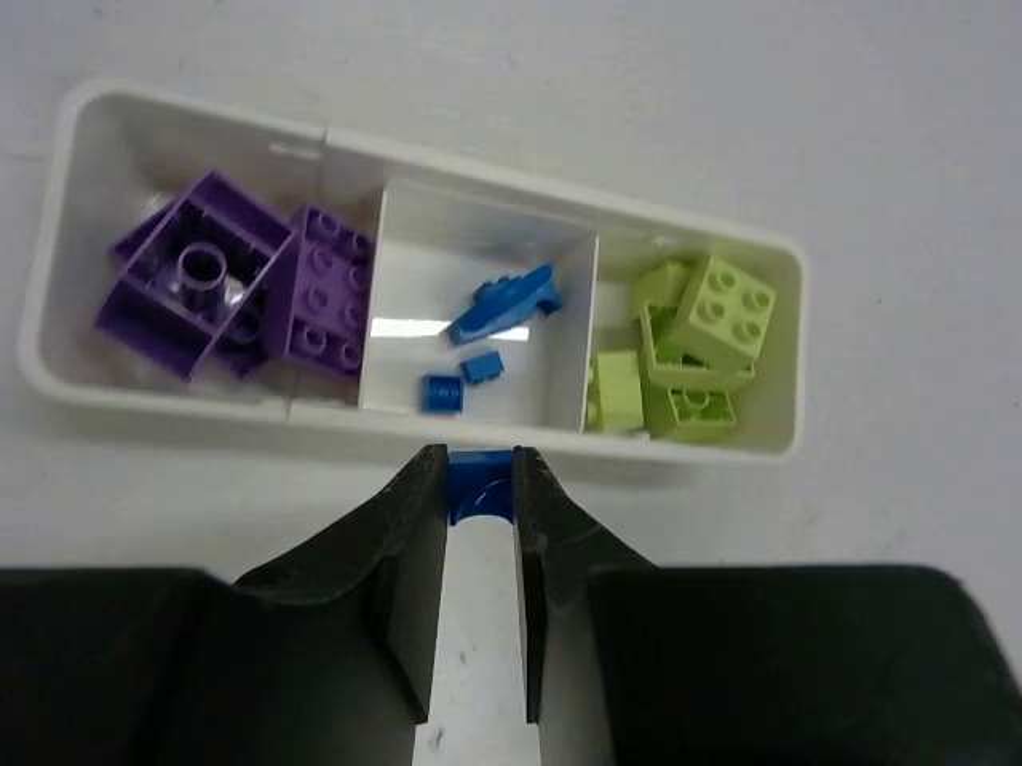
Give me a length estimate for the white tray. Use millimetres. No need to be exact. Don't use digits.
two hundred seventy-two millimetres
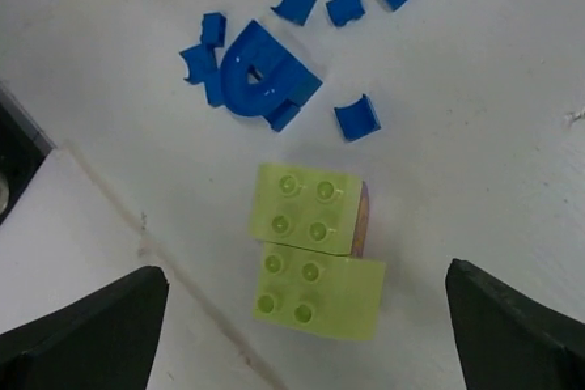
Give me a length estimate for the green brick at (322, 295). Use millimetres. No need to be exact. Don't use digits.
forty-nine millimetres
